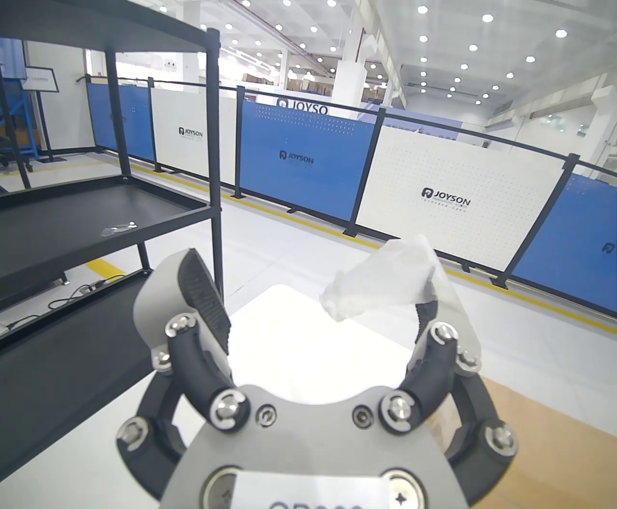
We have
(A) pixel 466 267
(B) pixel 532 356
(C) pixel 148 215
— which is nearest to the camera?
(C) pixel 148 215

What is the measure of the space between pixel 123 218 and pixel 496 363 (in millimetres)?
1797

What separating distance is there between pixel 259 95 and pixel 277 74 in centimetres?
443.7

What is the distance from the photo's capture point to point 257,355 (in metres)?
0.40

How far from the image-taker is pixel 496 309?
1734 millimetres

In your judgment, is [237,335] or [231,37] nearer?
[237,335]

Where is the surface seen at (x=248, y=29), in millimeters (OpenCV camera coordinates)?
(-1452, -4954, 4750)

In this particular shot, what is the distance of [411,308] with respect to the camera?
62.36 inches

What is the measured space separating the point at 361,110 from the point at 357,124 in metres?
0.11

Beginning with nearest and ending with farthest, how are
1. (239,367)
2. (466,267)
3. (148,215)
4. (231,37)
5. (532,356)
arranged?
(239,367) → (148,215) → (532,356) → (466,267) → (231,37)

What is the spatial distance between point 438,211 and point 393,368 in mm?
2008

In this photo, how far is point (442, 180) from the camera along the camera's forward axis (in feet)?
6.44

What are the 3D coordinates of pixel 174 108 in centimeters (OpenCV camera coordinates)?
(-165.6, -172.3, 260.4)

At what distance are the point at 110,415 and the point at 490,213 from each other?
247.6cm

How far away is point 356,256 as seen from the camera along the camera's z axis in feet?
6.82

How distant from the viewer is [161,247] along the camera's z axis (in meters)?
1.66

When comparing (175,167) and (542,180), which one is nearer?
(542,180)

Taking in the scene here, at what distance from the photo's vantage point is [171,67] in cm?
379.2

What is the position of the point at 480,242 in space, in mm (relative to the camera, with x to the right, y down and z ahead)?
(1496, -114, 2034)

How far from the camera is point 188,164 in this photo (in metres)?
2.86

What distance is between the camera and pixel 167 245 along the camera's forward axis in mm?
1689

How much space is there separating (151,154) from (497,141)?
12.830 ft

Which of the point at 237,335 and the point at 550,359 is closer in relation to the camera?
the point at 237,335
